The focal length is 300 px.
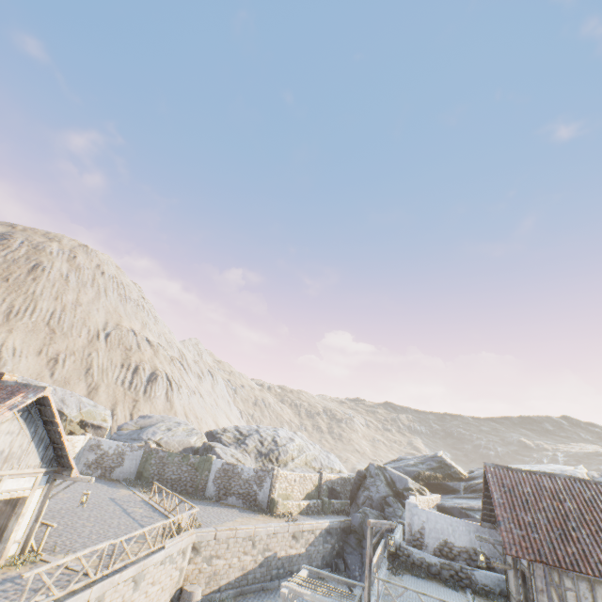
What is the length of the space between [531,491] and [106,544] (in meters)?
17.9

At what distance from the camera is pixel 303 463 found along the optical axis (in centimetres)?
3528

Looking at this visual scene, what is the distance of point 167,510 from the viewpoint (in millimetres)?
19656

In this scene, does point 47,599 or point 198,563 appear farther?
point 198,563

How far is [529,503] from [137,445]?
97.9ft

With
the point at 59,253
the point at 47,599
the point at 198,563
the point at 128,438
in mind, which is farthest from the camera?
the point at 59,253

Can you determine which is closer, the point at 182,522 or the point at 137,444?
the point at 182,522

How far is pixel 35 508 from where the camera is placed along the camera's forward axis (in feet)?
39.1

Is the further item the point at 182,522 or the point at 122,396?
the point at 122,396

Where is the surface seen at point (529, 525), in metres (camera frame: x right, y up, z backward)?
(9.35, -9.20, -12.34)

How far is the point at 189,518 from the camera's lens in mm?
16766

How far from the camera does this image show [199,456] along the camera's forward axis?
27000 mm

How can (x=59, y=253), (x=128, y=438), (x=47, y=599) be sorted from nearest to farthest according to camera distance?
(x=47, y=599) < (x=128, y=438) < (x=59, y=253)

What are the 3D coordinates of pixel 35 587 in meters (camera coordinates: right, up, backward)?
(-8.79, -9.48, -9.96)

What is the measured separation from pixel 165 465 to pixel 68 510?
1014cm

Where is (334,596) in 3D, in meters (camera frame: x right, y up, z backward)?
(1.45, -12.82, -13.05)

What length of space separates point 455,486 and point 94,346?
63142mm

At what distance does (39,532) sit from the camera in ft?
45.9

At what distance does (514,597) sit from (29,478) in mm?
21425

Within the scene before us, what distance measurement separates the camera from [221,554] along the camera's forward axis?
1794 centimetres

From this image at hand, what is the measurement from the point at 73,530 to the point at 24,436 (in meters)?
7.28

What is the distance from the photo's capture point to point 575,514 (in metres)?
12.5

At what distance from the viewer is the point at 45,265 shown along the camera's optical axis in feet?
222
